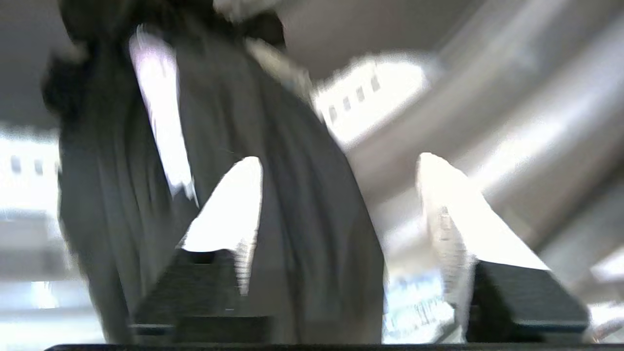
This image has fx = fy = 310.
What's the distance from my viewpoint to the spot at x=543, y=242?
Maybe 26.2 centimetres.

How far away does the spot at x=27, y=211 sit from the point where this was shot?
Close to 17.5 centimetres.

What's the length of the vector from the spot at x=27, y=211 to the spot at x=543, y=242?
Approximately 36.0 centimetres.

